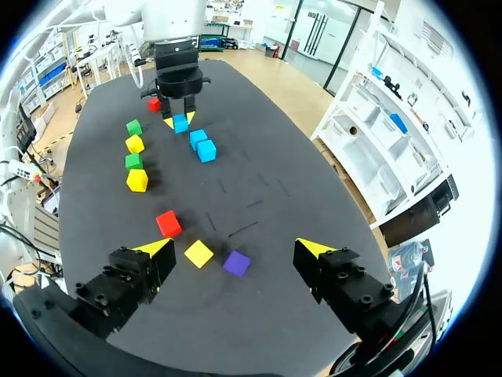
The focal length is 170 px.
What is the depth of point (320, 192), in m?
0.347
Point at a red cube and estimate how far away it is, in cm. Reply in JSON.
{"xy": [168, 223], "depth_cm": 22.6}
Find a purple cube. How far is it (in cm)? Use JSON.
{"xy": [238, 262], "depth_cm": 21.5}
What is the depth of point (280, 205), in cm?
31.2
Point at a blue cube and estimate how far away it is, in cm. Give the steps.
Position in the image: (206, 148)
Endpoints: (203, 140), (209, 160)
Size in pixels = sqrt((209 - 203)^2 + (160 - 140)^2) = 21 px
Physical size: about 4.2 cm
Depth = focal length * physical size / size in pixels = 170 * 4.2 / 21 = 34.0 cm
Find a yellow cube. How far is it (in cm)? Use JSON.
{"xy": [198, 253], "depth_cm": 21.2}
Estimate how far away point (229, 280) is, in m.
0.226
